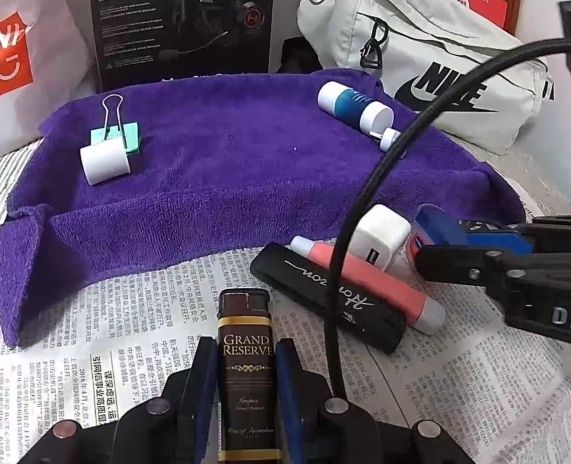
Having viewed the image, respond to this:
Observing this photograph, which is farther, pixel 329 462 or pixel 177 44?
pixel 177 44

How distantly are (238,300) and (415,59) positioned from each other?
0.34 metres

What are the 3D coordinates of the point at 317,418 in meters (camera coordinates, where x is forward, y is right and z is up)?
(0.069, 0.010, -0.048)

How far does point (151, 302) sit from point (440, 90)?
379 millimetres

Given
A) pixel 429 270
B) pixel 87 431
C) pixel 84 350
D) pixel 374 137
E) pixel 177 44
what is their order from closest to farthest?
pixel 87 431, pixel 84 350, pixel 429 270, pixel 374 137, pixel 177 44

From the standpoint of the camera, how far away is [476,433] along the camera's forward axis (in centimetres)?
9.9

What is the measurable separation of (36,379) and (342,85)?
13.63 inches

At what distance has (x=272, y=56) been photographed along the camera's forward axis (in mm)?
436

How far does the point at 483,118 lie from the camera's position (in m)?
0.33

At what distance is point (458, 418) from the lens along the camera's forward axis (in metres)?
0.11

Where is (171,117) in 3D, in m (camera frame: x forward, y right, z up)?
(0.272, -0.107, 0.115)

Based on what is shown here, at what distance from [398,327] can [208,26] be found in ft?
1.17

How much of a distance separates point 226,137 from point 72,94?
20.4 centimetres

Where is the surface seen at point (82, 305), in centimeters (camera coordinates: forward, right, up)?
(12.6, -10.0, -3.4)

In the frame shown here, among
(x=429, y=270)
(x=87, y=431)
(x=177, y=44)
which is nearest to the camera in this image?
(x=87, y=431)

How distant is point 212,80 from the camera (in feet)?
0.94

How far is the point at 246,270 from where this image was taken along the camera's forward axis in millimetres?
156

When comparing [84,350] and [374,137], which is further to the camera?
[374,137]

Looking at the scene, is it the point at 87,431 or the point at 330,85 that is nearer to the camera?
the point at 87,431

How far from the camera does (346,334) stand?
136 millimetres

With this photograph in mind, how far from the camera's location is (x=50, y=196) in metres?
0.15

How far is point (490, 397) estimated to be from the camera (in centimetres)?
11.3

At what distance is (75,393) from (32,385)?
2.5cm
